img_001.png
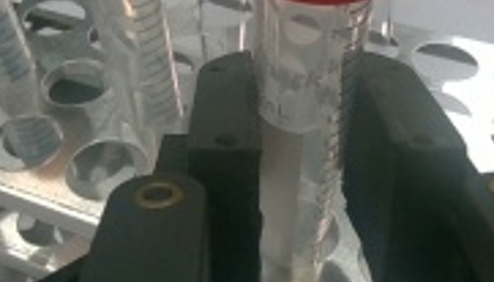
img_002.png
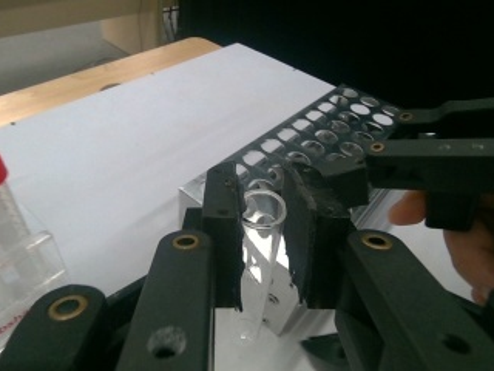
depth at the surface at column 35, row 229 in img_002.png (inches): 7.3
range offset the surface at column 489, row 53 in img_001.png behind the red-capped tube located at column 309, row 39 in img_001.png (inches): 4.0
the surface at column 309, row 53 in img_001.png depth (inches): 2.8
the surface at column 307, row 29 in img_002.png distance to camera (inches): 40.8
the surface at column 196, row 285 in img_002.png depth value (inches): 2.4
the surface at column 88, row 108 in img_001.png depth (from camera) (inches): 6.1
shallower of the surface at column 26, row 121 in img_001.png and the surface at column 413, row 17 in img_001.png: surface at column 26, row 121 in img_001.png
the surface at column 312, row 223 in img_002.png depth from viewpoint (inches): 3.2
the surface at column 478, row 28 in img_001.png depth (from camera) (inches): 12.0
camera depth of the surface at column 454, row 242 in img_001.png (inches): 3.1
